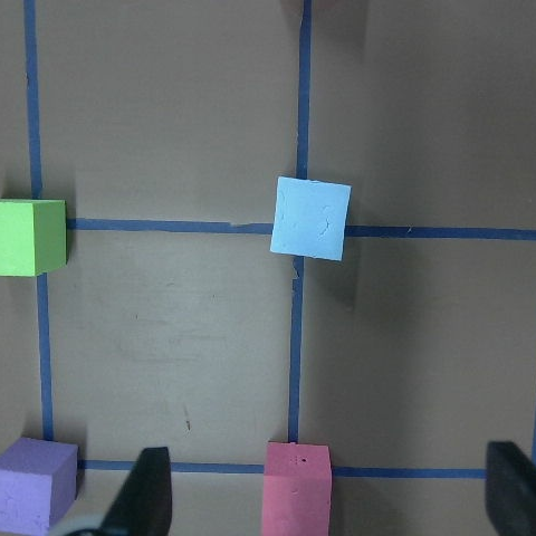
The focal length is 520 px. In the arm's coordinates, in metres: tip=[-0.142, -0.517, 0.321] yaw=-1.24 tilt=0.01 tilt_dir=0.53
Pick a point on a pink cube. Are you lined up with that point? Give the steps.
Pink cube: pixel (297, 469)
Going straight down, the gripper lands at: (300, 294)
Offset right in the image ≈ -0.005 m
Offset up in the image ≈ -0.151 m
Image right, in the arm's axes = (cos(yaw), sin(yaw)) = (cos(-1.24), sin(-1.24)) = (0.325, -0.946)
Image up, in the arm's axes = (-sin(yaw), cos(yaw)) = (0.946, 0.325)
Move = offset right * image right + offset up * image up = -0.005 * (0.325, -0.946) + (-0.151) * (0.946, 0.325) = (-0.144, -0.044) m
Target = tip + move = (-0.142, -0.517) + (-0.144, -0.044) = (-0.286, -0.561) m
Length of the move = sqrt((-0.144)^2 + (-0.044)^2) = 0.151 m
Lined up (within 0.02 m)? 0.151 >= 0.02, so no
